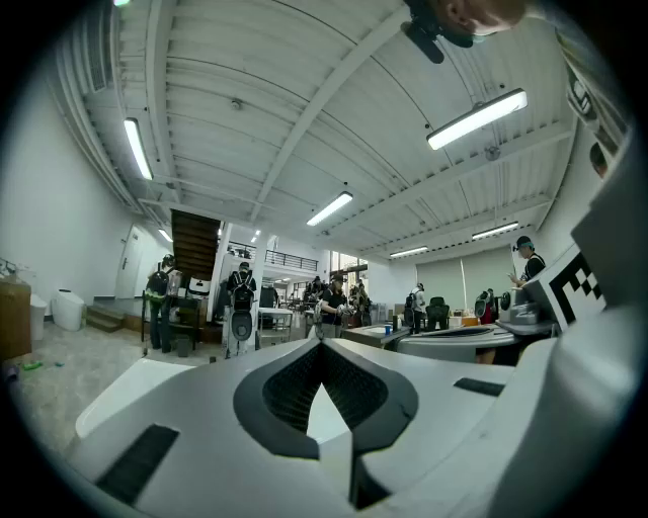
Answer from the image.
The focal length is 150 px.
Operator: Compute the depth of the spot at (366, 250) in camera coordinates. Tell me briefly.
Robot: The spot at (366, 250) sits about 5.03 m away.
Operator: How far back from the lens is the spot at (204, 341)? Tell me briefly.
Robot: I'd say 2.27 m.
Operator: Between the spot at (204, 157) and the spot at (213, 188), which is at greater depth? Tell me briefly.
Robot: The spot at (213, 188) sits farther back.
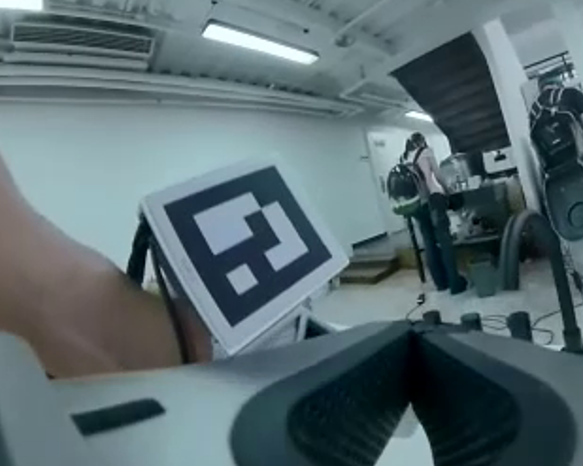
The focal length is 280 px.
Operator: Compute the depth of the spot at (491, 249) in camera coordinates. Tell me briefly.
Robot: The spot at (491, 249) sits about 2.12 m away.
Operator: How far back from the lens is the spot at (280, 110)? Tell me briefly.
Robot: I'd say 3.86 m.
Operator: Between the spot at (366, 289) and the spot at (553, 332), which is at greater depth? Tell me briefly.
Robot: The spot at (366, 289) sits farther back.
